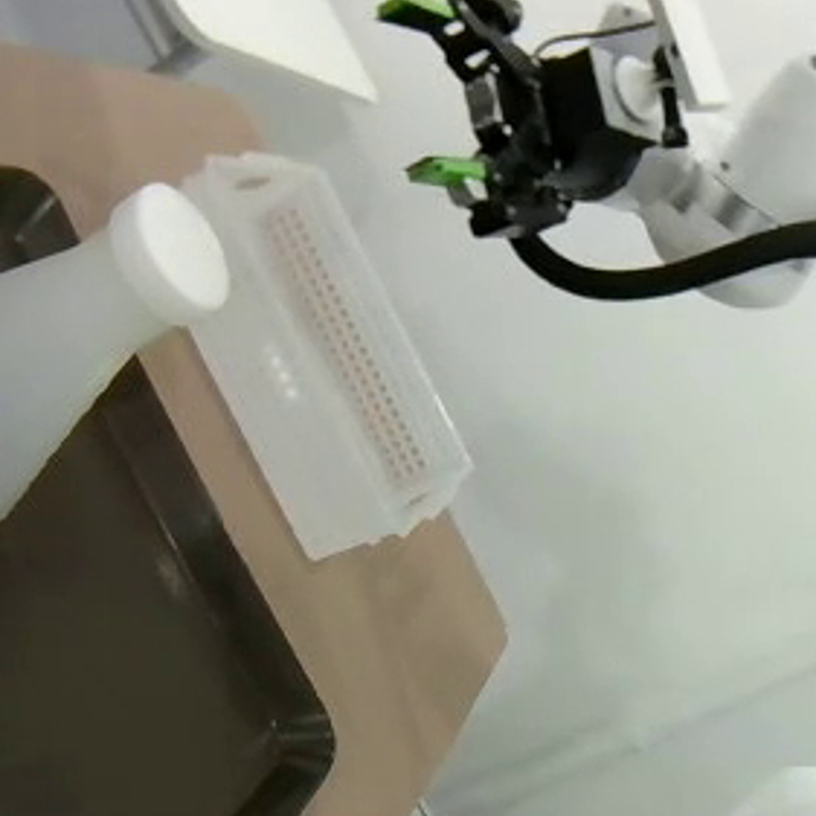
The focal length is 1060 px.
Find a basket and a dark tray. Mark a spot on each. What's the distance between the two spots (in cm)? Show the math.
Basket: pixel (312, 358), depth ~ 67.2 cm
Dark tray: pixel (79, 686), depth ~ 46.0 cm
Gap in the image plane ~ 20.1 cm
Depth gap = 67.2 - 46.0 = 21.2 cm
Straight-line distance = sqrt(gap in the image plane**2 + depth gap**2) = sqrt(20.1**2 + 21.2**2) = 29.2 cm
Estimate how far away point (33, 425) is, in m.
0.381
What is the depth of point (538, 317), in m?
1.499
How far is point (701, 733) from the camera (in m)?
1.748
